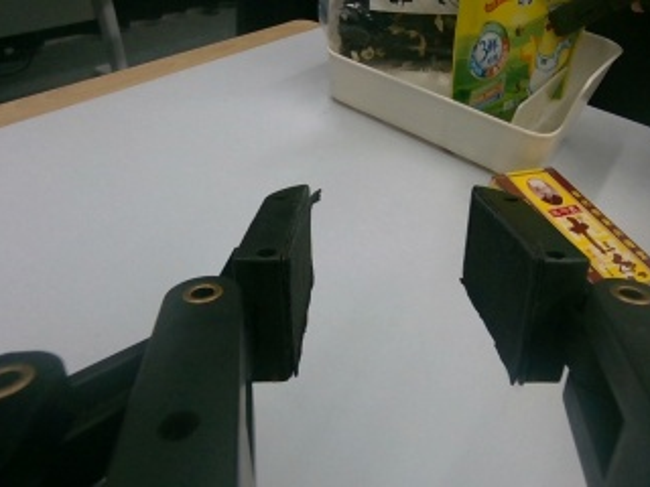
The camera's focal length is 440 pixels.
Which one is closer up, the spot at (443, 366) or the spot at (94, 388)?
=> the spot at (94, 388)
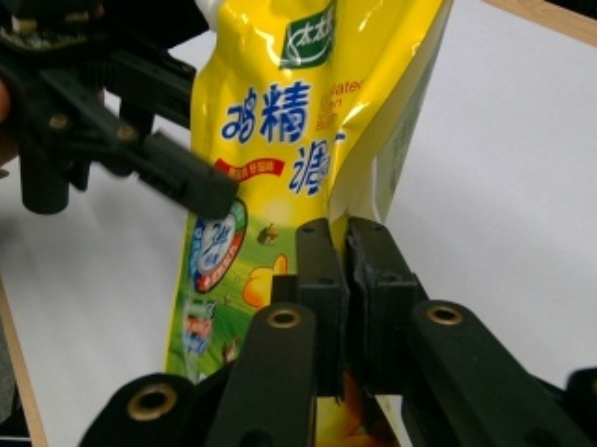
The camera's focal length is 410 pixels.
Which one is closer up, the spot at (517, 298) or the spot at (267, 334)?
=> the spot at (267, 334)
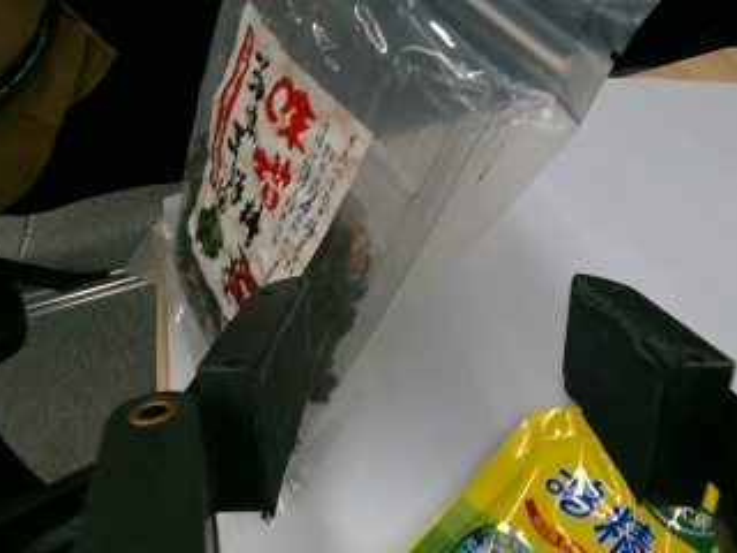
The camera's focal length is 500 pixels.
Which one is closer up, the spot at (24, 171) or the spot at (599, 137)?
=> the spot at (24, 171)
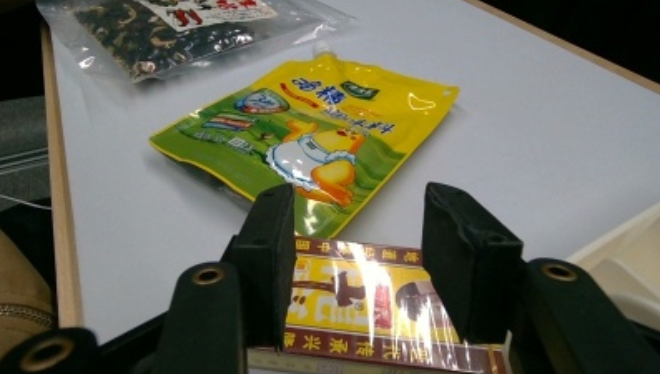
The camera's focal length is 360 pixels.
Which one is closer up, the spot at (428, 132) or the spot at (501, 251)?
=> the spot at (501, 251)
